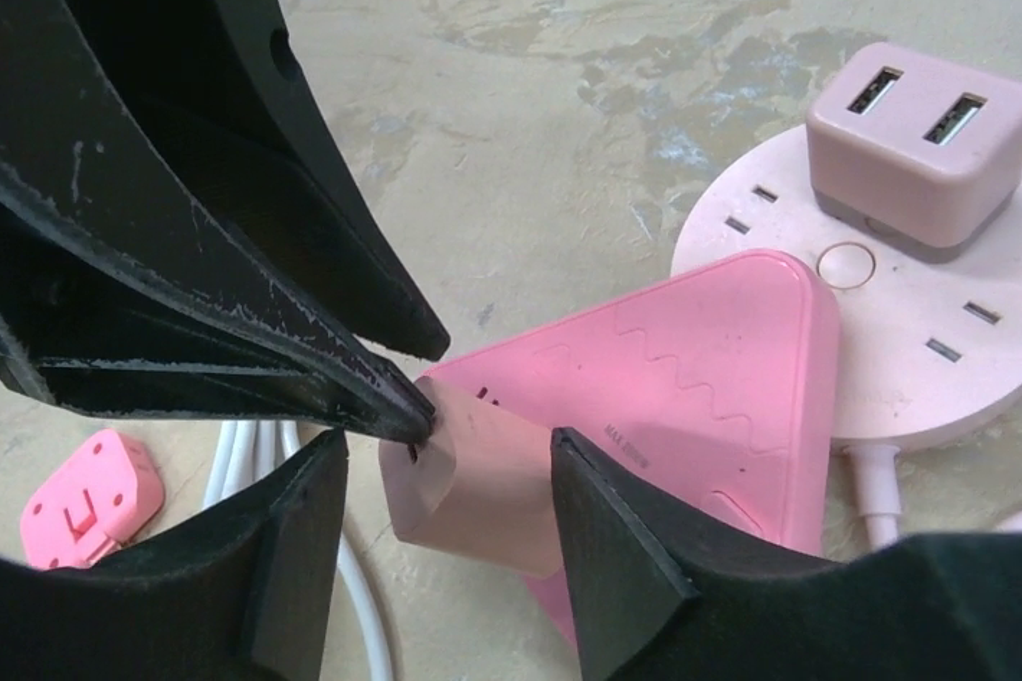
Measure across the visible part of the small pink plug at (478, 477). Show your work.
True size ≈ 3.7 cm
Opposite edges: (458, 554), (497, 406)
Apparent size = √((497 - 458)² + (554 - 406)²) = 153 px
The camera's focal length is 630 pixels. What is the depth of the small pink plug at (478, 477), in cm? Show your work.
Depth = focal length × true size / apparent size = 630 × 3.7 / 153 = 15.2 cm
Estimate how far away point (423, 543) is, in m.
0.15
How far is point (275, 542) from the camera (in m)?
0.09
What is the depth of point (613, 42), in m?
0.31
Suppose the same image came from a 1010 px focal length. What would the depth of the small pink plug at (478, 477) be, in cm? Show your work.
Depth = focal length × true size / apparent size = 1010 × 3.7 / 153 = 24.4 cm
